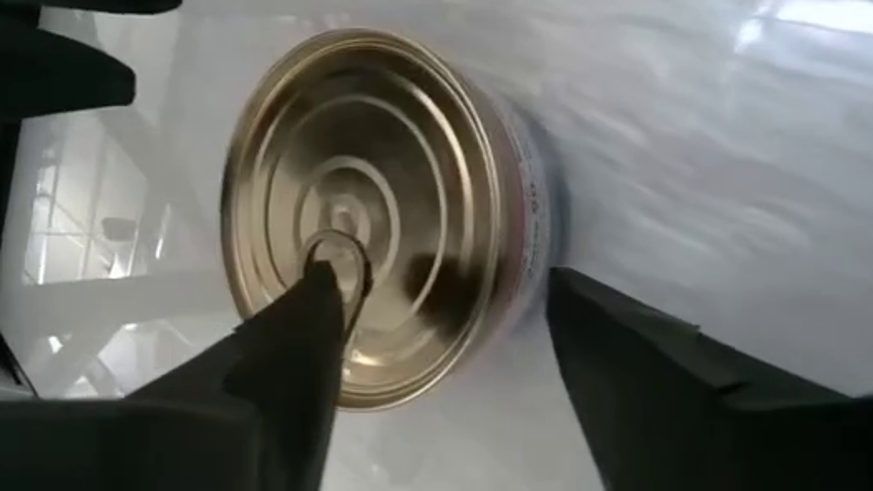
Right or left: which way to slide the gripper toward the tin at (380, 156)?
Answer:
I'd say left.
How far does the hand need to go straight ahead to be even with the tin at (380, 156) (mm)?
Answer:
I'd say 16 mm.
